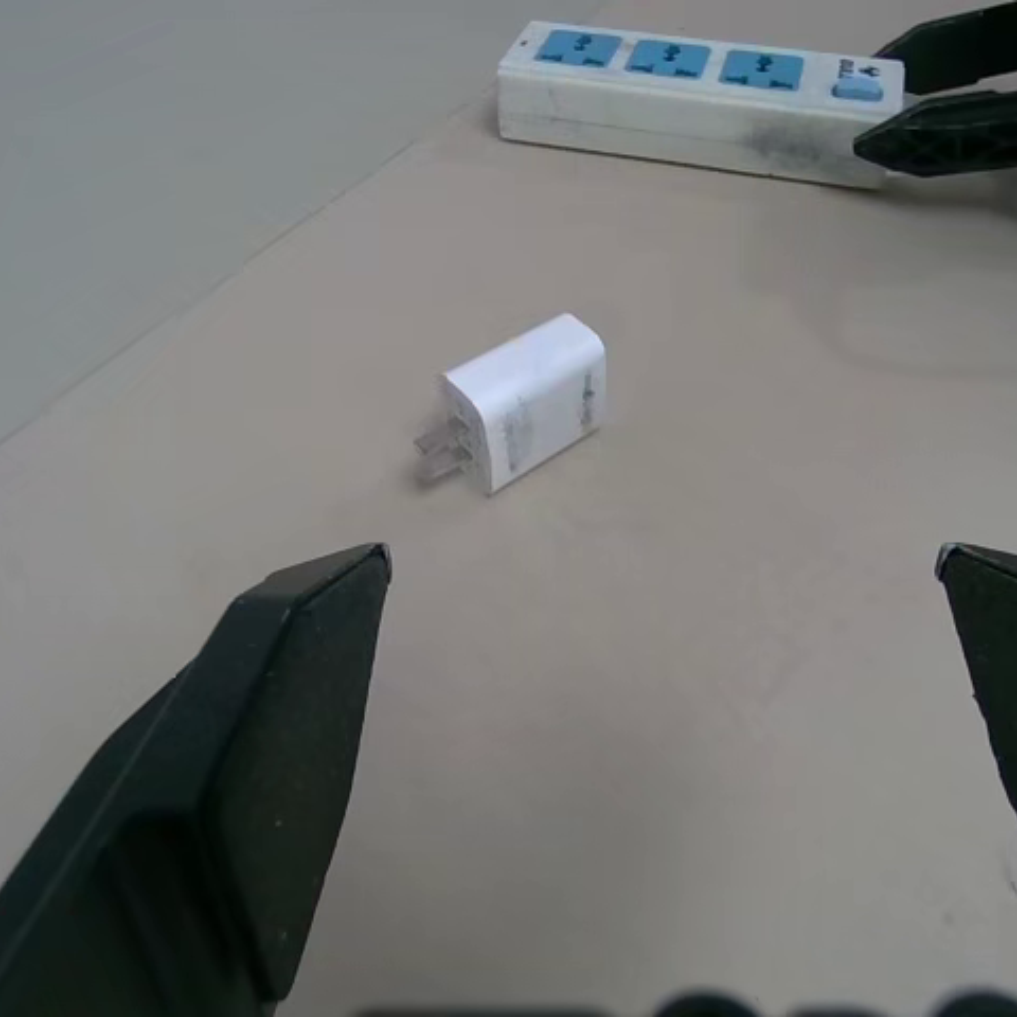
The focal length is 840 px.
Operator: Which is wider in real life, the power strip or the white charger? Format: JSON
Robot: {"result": "power strip"}
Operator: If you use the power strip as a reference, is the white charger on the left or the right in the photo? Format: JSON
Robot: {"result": "left"}
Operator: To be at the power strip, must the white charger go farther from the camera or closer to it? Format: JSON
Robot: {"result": "farther"}
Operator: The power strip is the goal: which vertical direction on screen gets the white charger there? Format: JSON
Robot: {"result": "up"}
